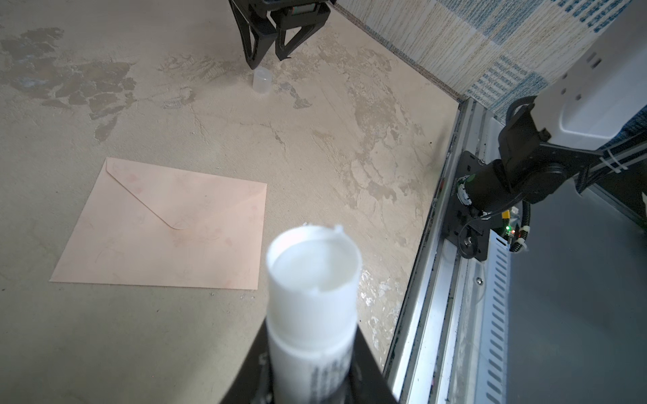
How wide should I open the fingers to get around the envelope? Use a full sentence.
The envelope measures 0.113 m across.
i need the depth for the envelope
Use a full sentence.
Along the camera's viewing axis, the envelope is 0.221 m out.
